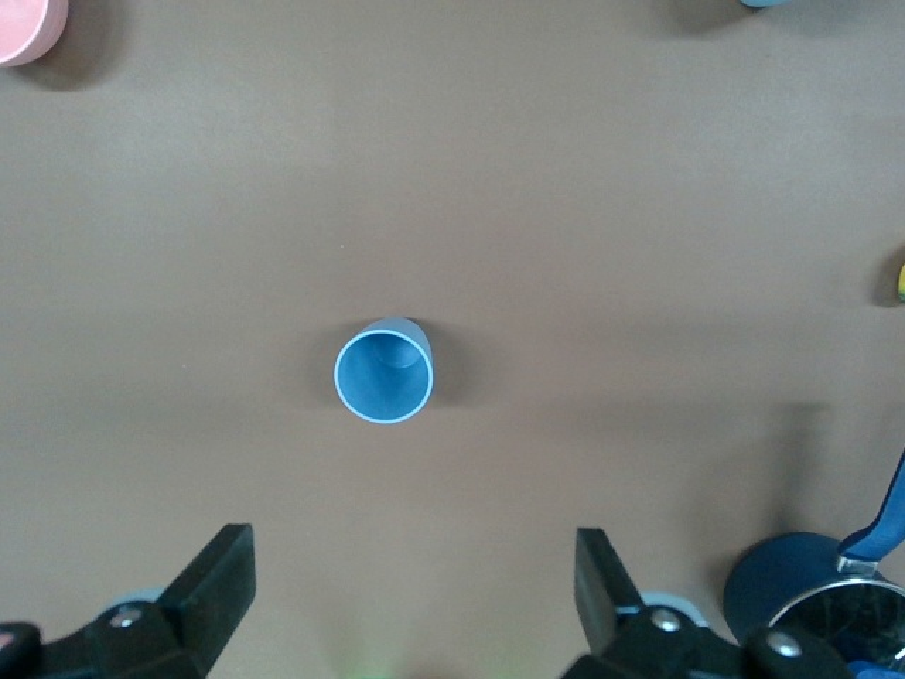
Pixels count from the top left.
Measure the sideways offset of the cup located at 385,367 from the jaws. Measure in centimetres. left: 5.4
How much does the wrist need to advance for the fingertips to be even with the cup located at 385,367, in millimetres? 372
